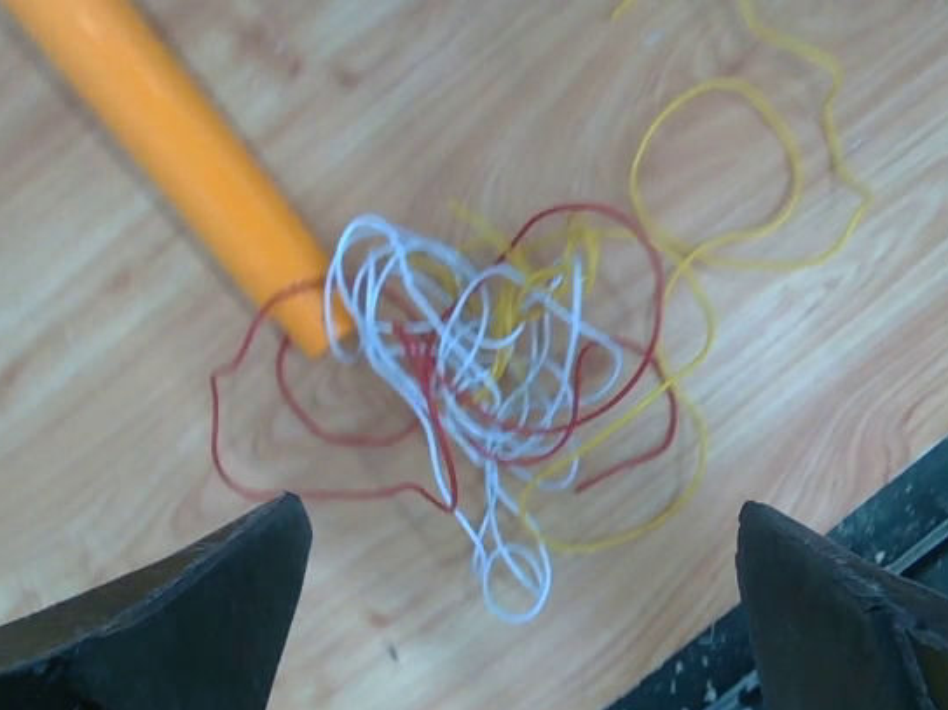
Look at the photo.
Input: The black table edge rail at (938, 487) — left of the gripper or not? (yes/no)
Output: no
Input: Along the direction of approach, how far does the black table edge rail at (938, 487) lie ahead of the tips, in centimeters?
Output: Roughly 10.6 centimeters ahead of the tips.
